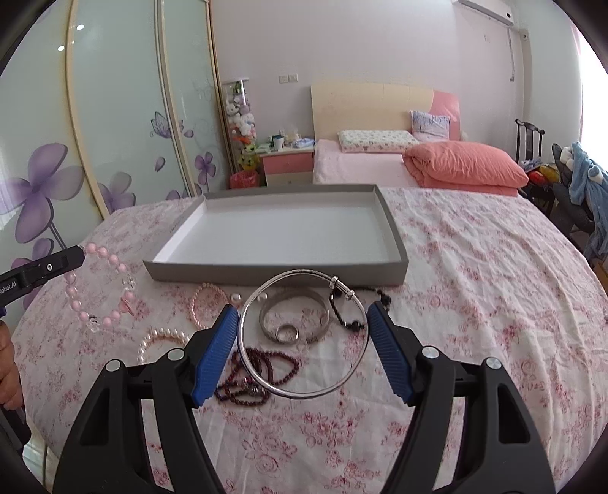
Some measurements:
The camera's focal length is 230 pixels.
- Checking: how far is the orange duvet @ (464,167) from my camera right now, in mm?
- ~940 millimetres
- Farther one, the point at (327,325) or the point at (202,355)?
- the point at (327,325)
- What is the depth value of the floral pink bedspread @ (494,285), in mm?
- ~215 millimetres
